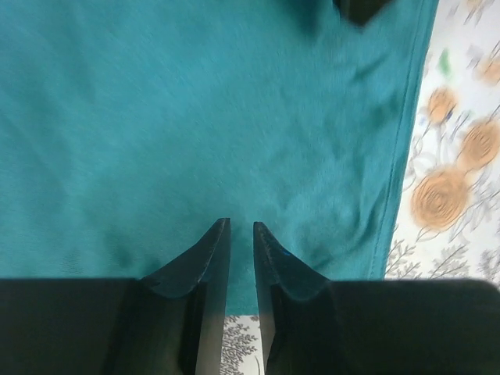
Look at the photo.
Operator: Would you say the cloth at (157, 119) is less than 30 millimetres from the gripper's fingertips?
Robot: No
